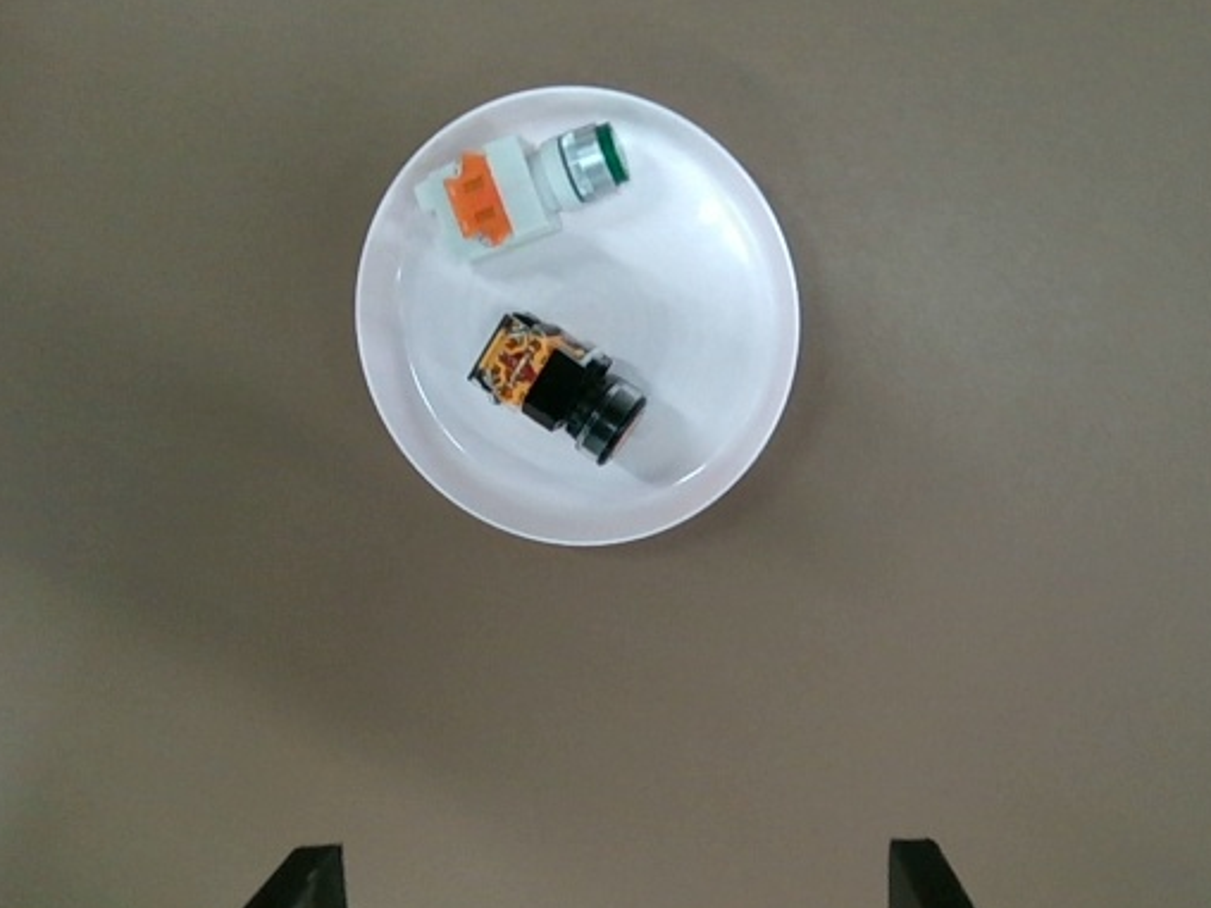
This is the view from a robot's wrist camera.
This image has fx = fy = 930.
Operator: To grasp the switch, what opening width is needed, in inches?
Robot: Approximately 1.4 inches.
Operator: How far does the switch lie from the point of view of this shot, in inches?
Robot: Approximately 14.6 inches.
